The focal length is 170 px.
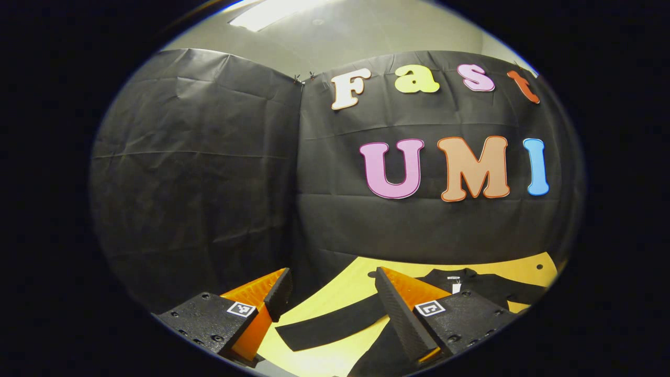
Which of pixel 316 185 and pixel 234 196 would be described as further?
pixel 316 185

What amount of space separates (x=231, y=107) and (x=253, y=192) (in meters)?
0.50

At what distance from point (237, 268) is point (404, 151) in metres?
0.93

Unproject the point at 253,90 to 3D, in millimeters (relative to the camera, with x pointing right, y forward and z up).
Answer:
(-469, 702, 655)

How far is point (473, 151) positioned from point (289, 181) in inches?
37.66

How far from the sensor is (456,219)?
22.10 inches

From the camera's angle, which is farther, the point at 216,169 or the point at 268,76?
the point at 268,76

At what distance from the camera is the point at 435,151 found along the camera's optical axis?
61.1 cm

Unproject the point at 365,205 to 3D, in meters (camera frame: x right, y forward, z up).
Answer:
(0.144, 0.785, -0.081)

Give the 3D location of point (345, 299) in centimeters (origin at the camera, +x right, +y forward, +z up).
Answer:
(3.3, 43.2, -40.1)

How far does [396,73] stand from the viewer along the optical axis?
2.184ft

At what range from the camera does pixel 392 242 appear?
70.5 centimetres

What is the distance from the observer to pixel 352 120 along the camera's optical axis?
33.12 inches

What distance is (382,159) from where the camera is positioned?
2.465 feet

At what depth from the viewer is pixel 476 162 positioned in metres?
0.49

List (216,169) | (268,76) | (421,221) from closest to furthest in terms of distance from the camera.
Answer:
(216,169) < (421,221) < (268,76)

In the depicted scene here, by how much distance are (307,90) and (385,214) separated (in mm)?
1141

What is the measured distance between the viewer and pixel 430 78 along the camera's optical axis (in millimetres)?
563

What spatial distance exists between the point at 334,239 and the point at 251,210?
461 millimetres

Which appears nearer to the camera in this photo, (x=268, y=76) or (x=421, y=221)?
(x=421, y=221)

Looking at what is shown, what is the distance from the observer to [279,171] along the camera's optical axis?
0.86m

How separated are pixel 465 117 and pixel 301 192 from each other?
3.278 ft

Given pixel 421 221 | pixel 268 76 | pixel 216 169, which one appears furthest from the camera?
pixel 268 76
